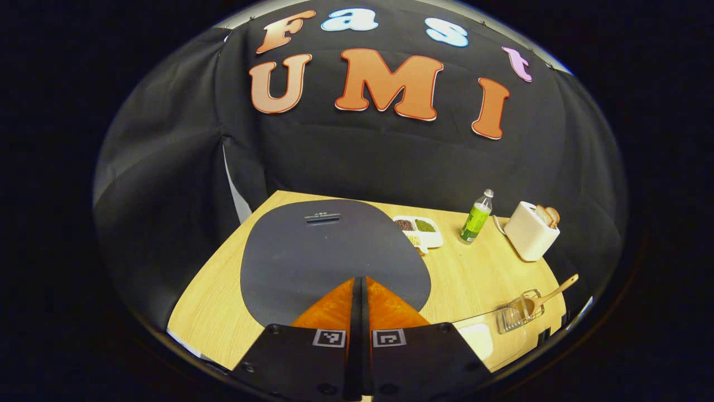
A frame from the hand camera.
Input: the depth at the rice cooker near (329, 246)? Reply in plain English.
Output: The rice cooker near (329, 246) appears at a camera distance of 20.3 centimetres.
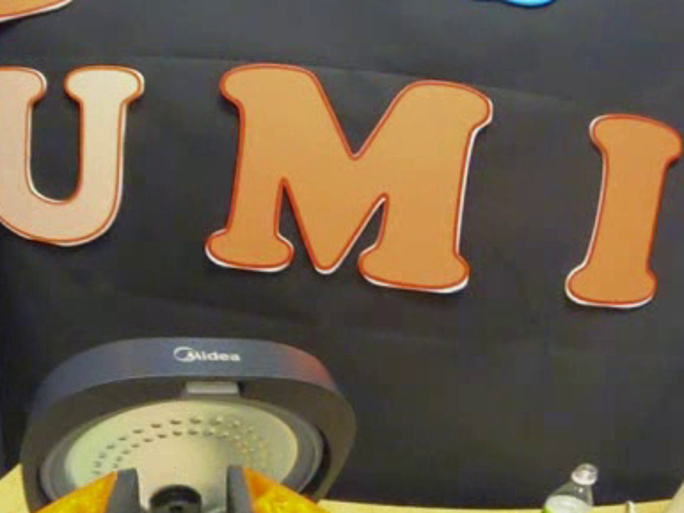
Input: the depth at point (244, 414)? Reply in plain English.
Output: Point (244, 414) appears at a camera distance of 36.4 centimetres.
